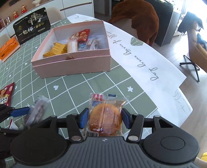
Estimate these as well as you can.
The picture puts the pink box located at column 72, row 64 at a depth of 211 millimeters.
Comparing the pale bar located at column 73, row 46 and the surface at column 125, row 25, the more distant object is the surface at column 125, row 25.
Of the pair the surface at column 109, row 85 and the surface at column 91, row 112, the one farther out is the surface at column 109, row 85.
